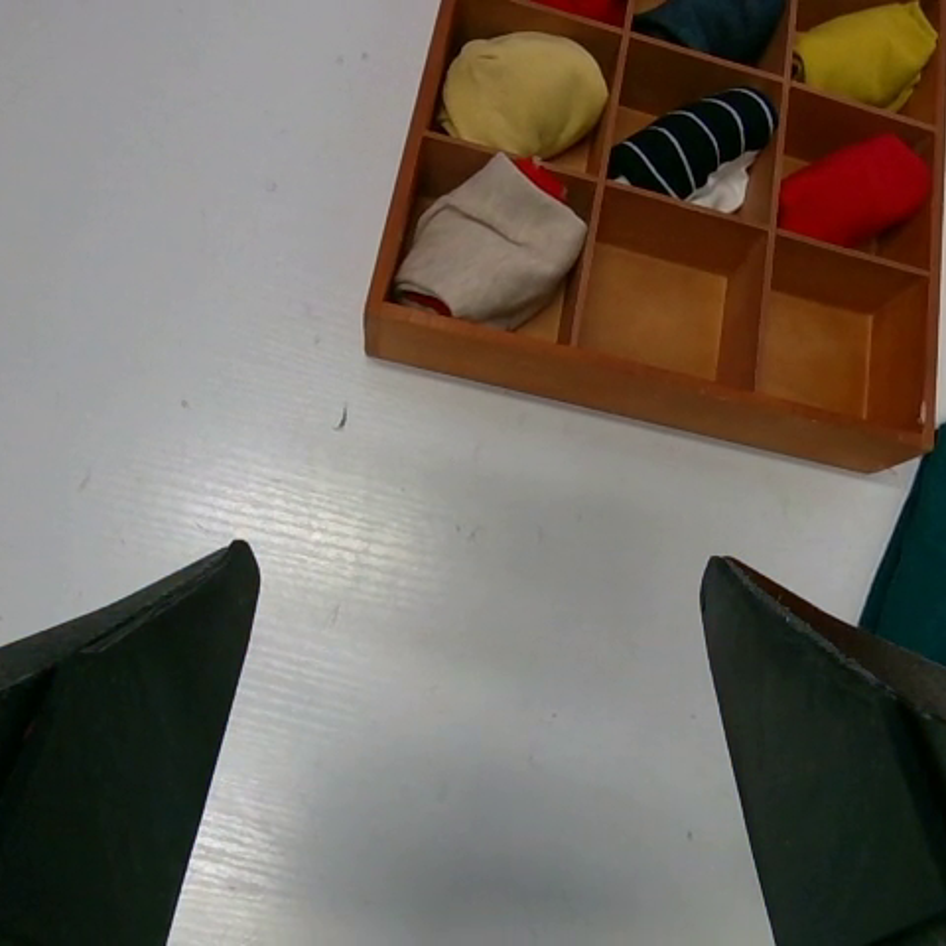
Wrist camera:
Would a gripper nudging the wooden compartment tray at pixel <641, 385> straight to the image's closest side edge push it left or right? Answer: right
In photo terms, if a rope tied to the wooden compartment tray at pixel <641, 385> is pulled leftwards, does the wooden compartment tray at pixel <641, 385> move away from the centre or toward the centre? Answer: toward the centre
